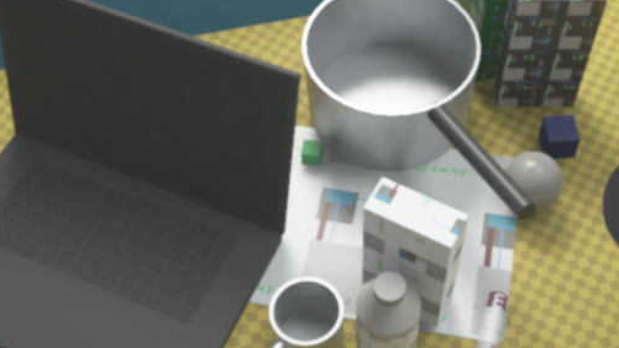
### Range to the mug at 304,321 (cm)?
98.4 cm

### From the camera, how far is the box at 547,38 (cm)?
102.9 cm

### The pot at 397,71 is less than 200 cm from camera, true? Answer yes or no.
Yes

### Give me the depth of point 189,218. Give it in cm.
104.9 cm

### what depth is point 473,147 at
Give it in cm.
94.7 cm

